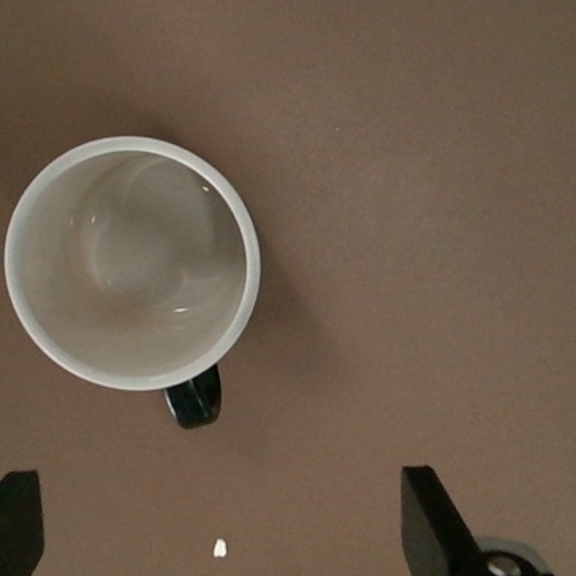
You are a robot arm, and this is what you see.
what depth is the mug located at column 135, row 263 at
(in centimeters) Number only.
31.4

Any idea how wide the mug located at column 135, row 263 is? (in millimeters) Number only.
100

